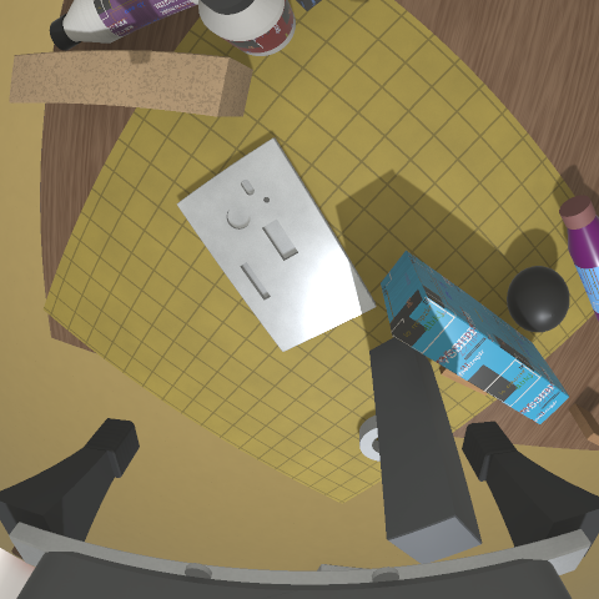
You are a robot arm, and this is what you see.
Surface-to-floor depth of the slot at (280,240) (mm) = 6
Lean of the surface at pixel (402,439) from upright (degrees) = 0
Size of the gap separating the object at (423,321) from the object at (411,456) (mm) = 23
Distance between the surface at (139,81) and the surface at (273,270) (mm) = 180
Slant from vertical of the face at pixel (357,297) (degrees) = 90
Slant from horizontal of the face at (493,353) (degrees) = 0
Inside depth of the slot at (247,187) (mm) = 4
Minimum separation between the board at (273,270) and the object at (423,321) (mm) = 12
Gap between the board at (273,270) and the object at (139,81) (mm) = 27
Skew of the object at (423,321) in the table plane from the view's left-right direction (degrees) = 31
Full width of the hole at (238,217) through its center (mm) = 20
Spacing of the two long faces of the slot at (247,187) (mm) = 7
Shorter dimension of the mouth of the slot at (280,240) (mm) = 14
